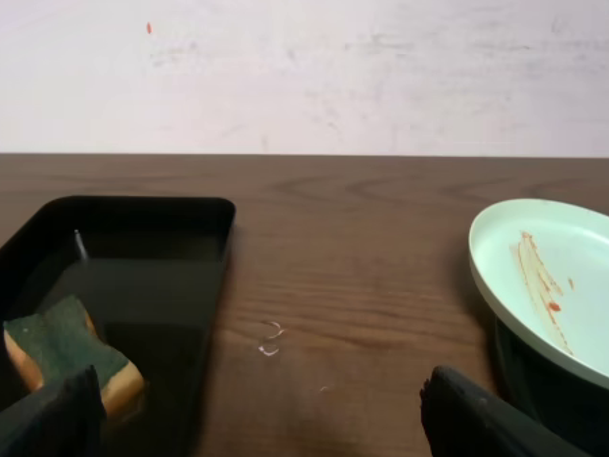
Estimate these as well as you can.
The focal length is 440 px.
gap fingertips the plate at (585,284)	348 millimeters
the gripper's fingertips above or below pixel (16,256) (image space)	below
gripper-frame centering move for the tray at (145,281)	left by 100 millimeters / down by 133 millimeters
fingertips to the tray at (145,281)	302 millimeters
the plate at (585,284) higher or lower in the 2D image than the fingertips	higher
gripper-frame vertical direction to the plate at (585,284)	down
